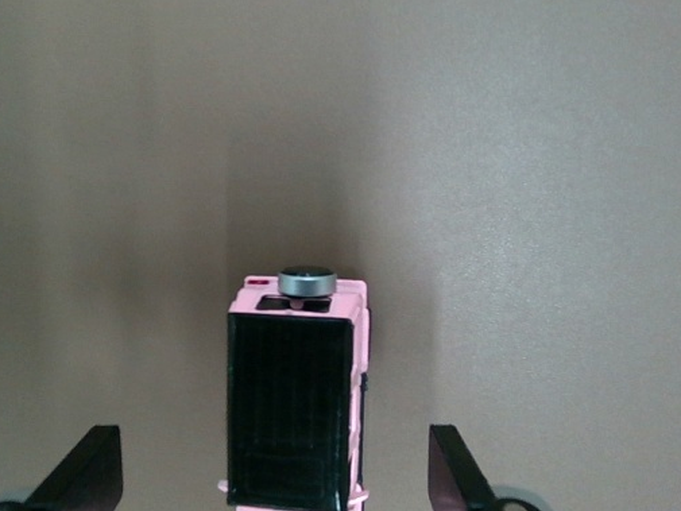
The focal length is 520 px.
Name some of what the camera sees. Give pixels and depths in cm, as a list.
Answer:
- jeep [294,414]: 16.6 cm
- small round grey knob [308,282]: 17.2 cm

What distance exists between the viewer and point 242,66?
8.24 inches

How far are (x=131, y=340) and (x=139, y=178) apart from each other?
0.238 feet

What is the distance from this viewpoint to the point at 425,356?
223 millimetres

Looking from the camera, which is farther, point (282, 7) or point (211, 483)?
point (211, 483)

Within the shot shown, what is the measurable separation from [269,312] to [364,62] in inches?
4.27

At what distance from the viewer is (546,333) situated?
0.218m

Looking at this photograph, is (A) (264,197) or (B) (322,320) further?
(A) (264,197)

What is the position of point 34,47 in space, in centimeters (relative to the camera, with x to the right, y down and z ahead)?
(-13.2, -8.9, 21.3)

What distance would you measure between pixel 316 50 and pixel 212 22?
4.5 centimetres

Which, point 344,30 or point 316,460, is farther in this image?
point 344,30

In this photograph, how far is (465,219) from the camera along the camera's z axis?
0.698 feet

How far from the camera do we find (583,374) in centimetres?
22.0

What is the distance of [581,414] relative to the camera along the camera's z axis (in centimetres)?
22.3

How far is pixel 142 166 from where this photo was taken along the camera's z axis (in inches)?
8.58

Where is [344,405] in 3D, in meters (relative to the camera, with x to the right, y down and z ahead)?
(0.001, 0.047, 0.165)

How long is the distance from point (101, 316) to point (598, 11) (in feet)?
0.783

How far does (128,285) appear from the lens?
0.227 m
